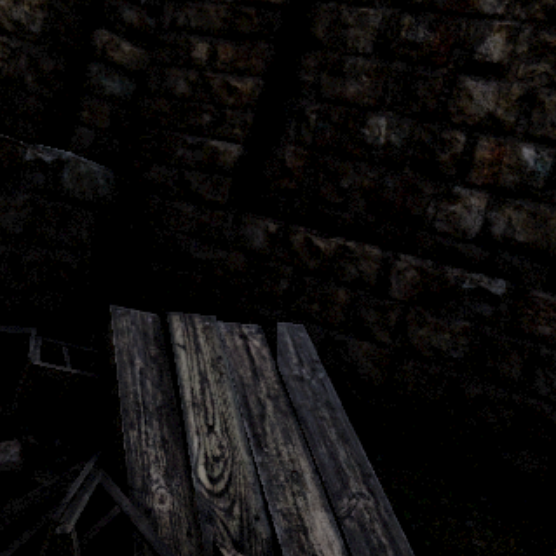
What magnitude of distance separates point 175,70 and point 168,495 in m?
4.29

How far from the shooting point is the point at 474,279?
16.4 ft

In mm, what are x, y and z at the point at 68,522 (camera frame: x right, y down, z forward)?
(-824, 951, 2088)

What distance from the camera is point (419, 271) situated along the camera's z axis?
200 inches

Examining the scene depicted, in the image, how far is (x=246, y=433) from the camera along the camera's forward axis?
10.7ft

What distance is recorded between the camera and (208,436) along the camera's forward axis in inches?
124

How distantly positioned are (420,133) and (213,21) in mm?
2284

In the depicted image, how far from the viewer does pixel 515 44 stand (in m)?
5.14

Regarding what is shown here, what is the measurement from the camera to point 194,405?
3283 millimetres

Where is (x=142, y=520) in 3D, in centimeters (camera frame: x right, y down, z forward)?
(-64, 111, 251)

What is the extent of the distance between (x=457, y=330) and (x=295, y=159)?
7.02 ft

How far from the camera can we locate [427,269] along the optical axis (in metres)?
5.06

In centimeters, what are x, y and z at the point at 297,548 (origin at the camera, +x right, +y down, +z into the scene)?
(6, 132, 282)

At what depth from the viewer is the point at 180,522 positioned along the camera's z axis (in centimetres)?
271

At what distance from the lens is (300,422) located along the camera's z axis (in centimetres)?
347
